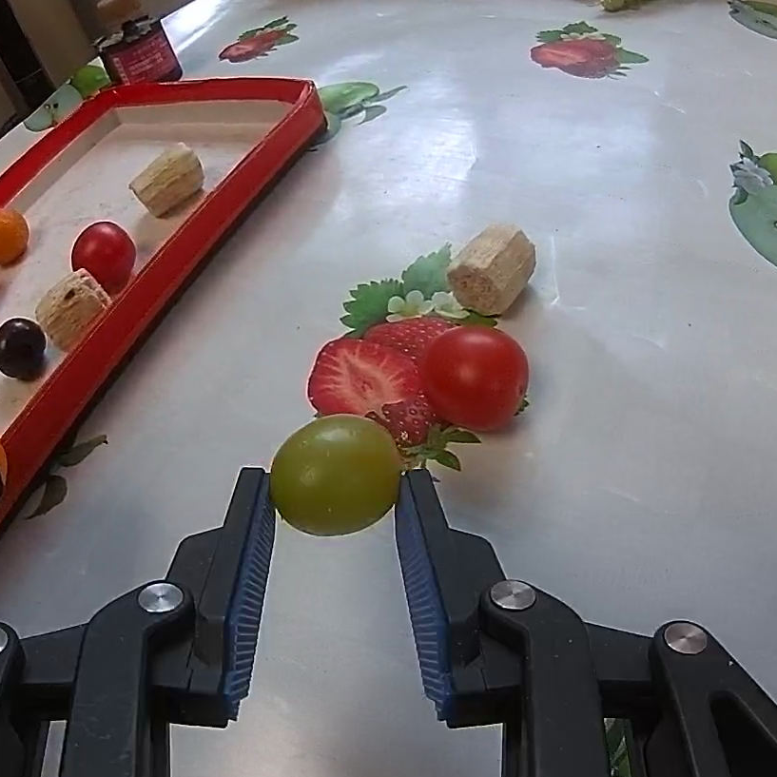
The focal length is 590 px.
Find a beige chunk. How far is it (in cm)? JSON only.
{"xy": [494, 257], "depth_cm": 19.1}
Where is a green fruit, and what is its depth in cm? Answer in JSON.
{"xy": [337, 475], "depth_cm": 11.4}
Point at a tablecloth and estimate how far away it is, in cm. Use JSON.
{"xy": [601, 252], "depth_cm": 20.9}
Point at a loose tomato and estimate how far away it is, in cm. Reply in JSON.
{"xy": [475, 378], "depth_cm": 16.2}
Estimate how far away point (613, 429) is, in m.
0.16
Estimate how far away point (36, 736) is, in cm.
6.0
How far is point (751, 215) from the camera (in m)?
0.20
